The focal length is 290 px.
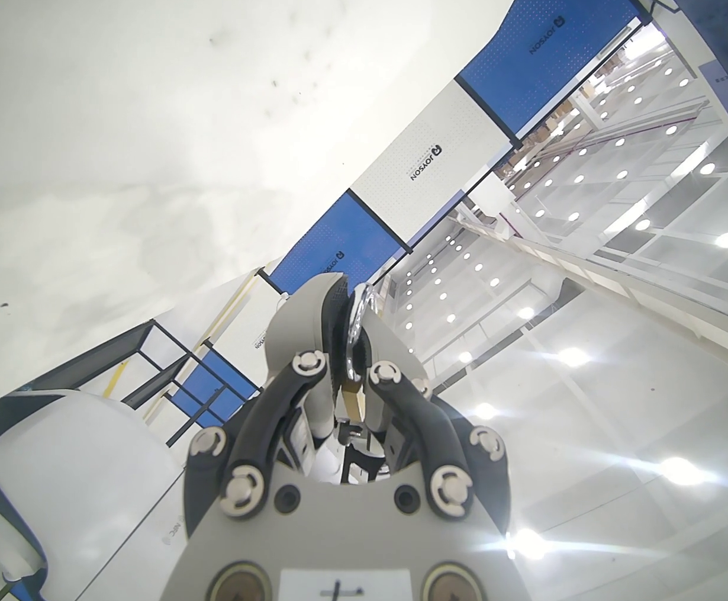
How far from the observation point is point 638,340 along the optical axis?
6081 millimetres

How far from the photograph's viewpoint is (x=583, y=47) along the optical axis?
2377mm

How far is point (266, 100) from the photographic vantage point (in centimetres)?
16.1

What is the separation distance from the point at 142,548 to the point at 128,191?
443 mm

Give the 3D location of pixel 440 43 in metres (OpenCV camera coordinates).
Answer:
(0.083, -0.280, 0.300)

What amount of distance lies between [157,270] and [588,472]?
794.8cm

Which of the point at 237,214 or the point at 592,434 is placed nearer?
the point at 237,214

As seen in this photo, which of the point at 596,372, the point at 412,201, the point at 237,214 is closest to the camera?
the point at 237,214

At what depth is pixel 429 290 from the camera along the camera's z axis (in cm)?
1145.2

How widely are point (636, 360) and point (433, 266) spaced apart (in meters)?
7.076

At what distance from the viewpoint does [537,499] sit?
5802 millimetres

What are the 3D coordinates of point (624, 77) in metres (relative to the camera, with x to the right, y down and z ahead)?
(8.325, -7.128, 8.426)

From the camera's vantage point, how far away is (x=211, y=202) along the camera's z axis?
212 millimetres

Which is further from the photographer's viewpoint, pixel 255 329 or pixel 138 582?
pixel 255 329

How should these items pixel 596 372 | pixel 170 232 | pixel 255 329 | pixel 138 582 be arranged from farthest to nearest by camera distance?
pixel 596 372
pixel 255 329
pixel 138 582
pixel 170 232

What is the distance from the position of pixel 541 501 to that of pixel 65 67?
809.2 cm

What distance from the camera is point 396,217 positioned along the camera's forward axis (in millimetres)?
3170

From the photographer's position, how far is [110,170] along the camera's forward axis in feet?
0.385

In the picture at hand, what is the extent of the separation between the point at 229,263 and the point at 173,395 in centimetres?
565.2

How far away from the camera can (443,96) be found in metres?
2.747

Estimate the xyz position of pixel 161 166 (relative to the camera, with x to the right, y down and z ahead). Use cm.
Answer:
(-10.6, -7.0, 14.0)

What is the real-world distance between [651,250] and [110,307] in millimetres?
9619
